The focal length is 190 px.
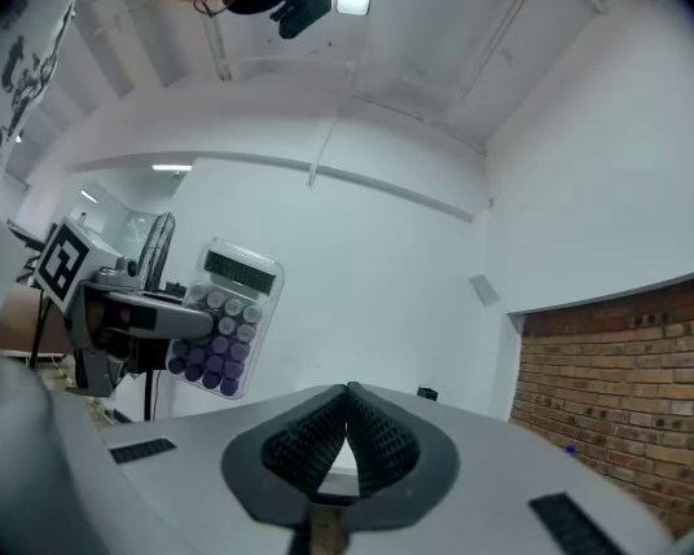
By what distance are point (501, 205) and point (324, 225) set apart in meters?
1.469

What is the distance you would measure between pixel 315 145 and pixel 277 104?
2.721ft

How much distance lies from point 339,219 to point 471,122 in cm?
181.3

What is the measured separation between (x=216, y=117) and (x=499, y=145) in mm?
2829

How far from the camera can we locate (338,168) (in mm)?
1381

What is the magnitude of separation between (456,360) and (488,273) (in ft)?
2.200

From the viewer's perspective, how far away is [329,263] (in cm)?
123.1

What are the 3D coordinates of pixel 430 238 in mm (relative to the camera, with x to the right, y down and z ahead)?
(620, -290, 1384)

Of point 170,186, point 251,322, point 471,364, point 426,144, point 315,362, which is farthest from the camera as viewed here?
point 426,144

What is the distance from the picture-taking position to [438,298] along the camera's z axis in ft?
4.150

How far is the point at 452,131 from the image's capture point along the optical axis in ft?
5.602

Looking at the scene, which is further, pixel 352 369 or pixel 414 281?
pixel 414 281

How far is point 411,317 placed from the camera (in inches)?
47.39

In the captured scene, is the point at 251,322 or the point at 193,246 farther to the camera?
the point at 193,246

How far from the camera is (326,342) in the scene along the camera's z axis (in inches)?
43.29

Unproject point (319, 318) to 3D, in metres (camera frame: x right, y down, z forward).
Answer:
(-0.164, 0.244, 1.129)

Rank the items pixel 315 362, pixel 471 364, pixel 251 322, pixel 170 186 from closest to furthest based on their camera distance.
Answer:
pixel 251 322, pixel 315 362, pixel 471 364, pixel 170 186

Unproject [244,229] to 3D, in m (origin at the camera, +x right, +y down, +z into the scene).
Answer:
(-0.697, -0.328, 1.221)

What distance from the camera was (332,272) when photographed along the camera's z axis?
1.217 meters

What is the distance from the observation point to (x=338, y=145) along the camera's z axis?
4.776ft

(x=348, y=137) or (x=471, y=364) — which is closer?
(x=471, y=364)

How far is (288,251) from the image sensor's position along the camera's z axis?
121.8cm

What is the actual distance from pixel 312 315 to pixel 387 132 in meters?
1.765
